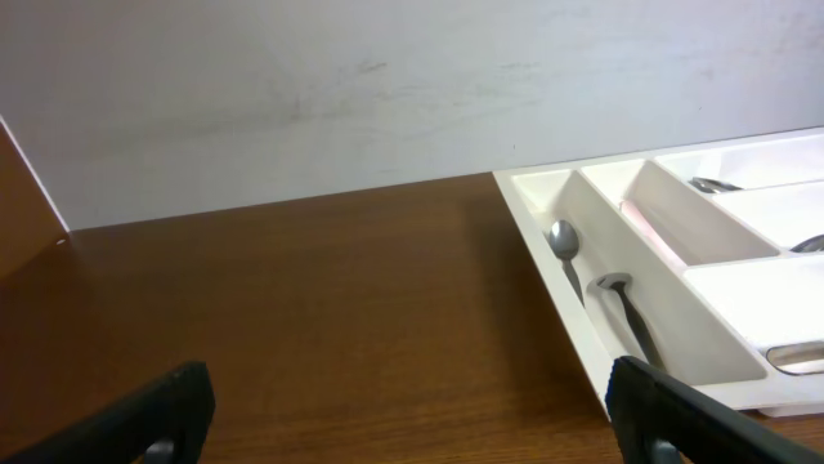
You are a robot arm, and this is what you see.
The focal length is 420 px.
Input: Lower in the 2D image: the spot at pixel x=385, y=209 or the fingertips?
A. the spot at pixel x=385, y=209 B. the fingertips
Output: B.
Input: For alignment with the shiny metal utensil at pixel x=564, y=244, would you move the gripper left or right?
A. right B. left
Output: A.
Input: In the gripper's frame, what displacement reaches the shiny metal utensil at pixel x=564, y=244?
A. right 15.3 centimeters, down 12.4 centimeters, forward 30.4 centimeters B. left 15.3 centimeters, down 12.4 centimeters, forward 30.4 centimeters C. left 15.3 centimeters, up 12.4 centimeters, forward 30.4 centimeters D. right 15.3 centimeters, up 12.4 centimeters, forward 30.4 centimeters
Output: A.
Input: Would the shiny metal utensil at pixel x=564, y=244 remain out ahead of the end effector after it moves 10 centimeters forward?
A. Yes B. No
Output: A.
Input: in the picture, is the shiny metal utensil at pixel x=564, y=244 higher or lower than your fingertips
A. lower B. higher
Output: B.
